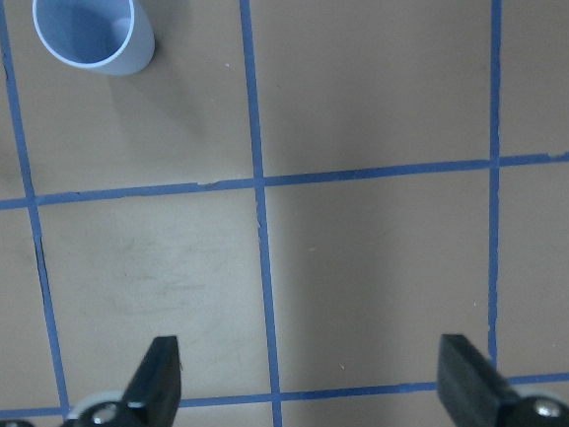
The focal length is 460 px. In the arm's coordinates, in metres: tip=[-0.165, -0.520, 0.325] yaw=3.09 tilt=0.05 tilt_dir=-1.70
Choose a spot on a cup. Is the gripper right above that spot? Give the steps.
Cup: pixel (104, 36)
Spot straight below the gripper: (292, 224)
Offset right in the image ≈ -0.182 m
Offset up in the image ≈ 0.188 m
Image right, in the arm's axes = (cos(yaw), sin(yaw)) = (cos(3.09), sin(3.09)) = (-0.999, 0.052)
Image up, in the arm's axes = (-sin(yaw), cos(yaw)) = (-0.052, -0.999)
Move = offset right × image right + offset up × image up = -0.182 × (-0.999, 0.052) + 0.188 × (-0.052, -0.999) = (0.172, -0.197) m
Goal = tip + move = (-0.165, -0.520) + (0.172, -0.197) = (0.007, -0.717) m
Length of the move = √(0.172² + (-0.197)²) = 0.262 m
Lined up (within 0.02 m)? 0.262 ≥ 0.02, so no
